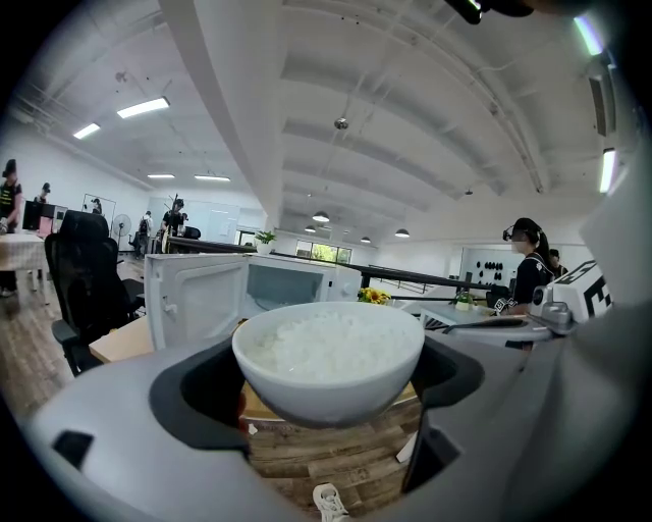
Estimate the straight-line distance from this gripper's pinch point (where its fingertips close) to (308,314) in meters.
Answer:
0.026

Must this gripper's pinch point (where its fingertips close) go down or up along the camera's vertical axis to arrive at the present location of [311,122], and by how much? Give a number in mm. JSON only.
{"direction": "up", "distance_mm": 2925}

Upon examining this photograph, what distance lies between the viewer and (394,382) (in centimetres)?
6.1

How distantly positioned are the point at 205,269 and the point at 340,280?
43.2cm

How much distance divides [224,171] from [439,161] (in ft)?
18.667

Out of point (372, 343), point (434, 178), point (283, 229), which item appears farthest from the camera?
point (283, 229)

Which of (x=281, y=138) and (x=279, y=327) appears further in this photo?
(x=281, y=138)

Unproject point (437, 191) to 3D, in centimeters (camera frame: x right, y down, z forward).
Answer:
(341.4, -218.5, 392.5)

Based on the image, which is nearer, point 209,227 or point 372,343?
point 372,343

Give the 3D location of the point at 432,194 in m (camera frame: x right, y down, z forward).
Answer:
(3.363, -2.158, 4.132)

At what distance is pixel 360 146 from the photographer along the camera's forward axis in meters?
2.961

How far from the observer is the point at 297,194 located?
516.0 centimetres

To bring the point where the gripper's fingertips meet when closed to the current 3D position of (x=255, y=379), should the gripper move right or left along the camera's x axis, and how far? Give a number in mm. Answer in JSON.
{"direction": "left", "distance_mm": 43}

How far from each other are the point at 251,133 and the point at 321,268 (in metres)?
2.072

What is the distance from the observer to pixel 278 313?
108mm

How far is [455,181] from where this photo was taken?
3.331m

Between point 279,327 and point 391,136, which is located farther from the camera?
point 391,136

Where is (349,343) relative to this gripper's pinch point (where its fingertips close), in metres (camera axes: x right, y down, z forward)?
(0.007, 0.001, -0.016)

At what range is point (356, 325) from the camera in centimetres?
10.3

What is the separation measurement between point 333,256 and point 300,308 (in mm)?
6411

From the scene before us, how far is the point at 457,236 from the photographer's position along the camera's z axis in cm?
447.0

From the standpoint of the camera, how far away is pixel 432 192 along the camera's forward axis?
4.041 metres

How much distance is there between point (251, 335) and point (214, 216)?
5446 millimetres

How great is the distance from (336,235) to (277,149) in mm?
4041

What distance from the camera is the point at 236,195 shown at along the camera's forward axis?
4238mm

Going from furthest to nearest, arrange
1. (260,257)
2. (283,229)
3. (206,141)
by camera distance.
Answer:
(283,229) > (206,141) > (260,257)

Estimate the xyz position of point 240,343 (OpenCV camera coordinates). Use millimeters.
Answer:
(-52, 49, 79)
